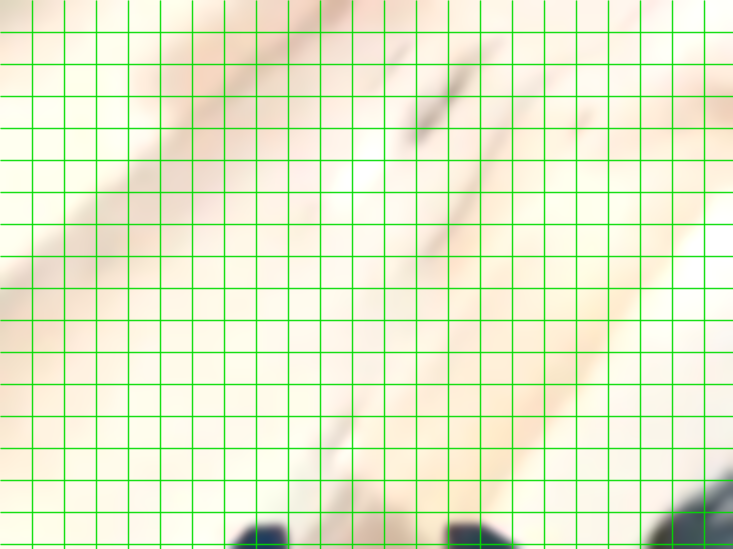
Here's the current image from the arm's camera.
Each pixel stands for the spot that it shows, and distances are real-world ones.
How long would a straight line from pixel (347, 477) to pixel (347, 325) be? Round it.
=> 4 cm.
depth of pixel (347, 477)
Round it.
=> 25 cm.
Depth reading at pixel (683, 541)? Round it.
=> 26 cm.
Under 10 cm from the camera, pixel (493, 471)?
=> No.
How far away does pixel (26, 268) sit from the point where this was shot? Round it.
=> 26 cm.
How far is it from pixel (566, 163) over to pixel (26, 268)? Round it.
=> 16 cm.
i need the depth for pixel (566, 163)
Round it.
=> 31 cm.
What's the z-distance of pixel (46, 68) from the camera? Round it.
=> 30 cm.
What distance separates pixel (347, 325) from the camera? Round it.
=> 27 cm.
